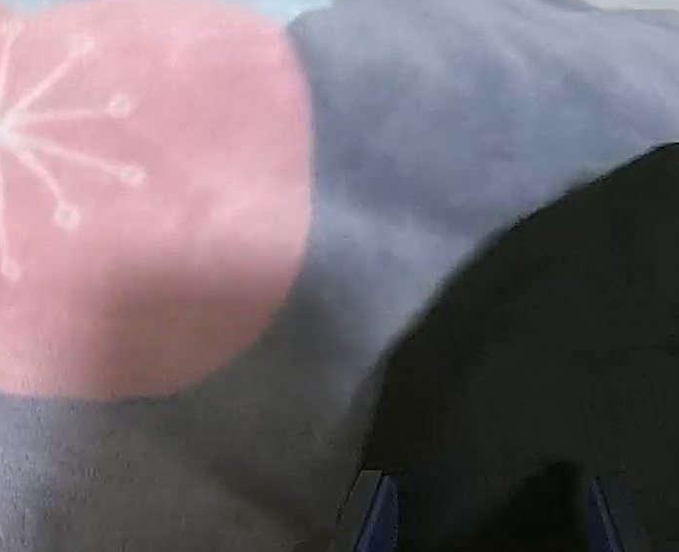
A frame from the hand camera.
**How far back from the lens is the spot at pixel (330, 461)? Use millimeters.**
Roughly 165 millimeters from the viewpoint.

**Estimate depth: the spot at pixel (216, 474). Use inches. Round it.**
Maybe 6 inches.

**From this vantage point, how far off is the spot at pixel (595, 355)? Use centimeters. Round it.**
The camera is 15 centimeters from the spot at pixel (595, 355).

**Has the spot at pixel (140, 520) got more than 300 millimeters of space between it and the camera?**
No.

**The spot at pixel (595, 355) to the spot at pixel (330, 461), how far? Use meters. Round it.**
It's about 0.08 meters.

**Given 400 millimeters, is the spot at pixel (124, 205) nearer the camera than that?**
Yes.

